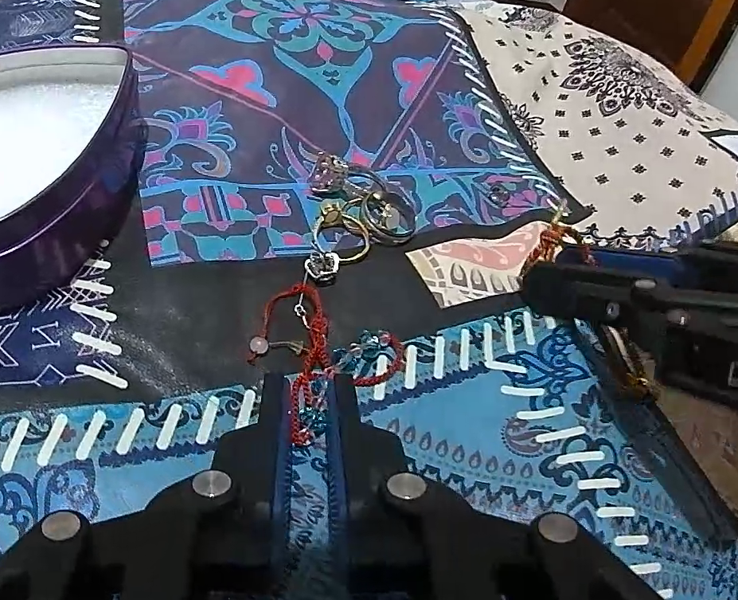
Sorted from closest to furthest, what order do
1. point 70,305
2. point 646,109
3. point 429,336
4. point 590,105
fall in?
point 70,305, point 429,336, point 646,109, point 590,105

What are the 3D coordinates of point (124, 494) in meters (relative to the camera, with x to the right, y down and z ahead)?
(-0.054, 0.045, 0.095)

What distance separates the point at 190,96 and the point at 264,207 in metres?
0.068

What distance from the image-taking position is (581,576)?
0.195 ft

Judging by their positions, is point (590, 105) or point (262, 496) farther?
point (590, 105)

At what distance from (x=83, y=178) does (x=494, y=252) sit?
14.4 centimetres

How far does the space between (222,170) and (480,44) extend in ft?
0.620

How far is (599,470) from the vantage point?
12.3cm

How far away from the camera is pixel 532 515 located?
11.5 cm

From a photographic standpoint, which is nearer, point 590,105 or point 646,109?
point 646,109

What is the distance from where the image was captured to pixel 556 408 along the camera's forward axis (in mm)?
137

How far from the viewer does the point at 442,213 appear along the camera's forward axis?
0.622ft

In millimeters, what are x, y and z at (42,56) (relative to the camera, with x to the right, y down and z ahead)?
(-120, -91, 136)

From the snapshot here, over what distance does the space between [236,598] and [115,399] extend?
57 mm

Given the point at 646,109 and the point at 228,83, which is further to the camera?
the point at 646,109

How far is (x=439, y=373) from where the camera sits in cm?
14.4

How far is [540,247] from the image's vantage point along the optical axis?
0.189m

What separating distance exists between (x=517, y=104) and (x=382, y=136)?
102mm

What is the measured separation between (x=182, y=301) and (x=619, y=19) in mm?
2105

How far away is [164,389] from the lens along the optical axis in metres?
0.115

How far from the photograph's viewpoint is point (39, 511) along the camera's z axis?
8.5cm

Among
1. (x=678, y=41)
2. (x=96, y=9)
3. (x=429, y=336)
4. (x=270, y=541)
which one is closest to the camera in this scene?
(x=270, y=541)

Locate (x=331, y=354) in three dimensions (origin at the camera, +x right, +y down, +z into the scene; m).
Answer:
(-0.011, 0.016, 0.139)
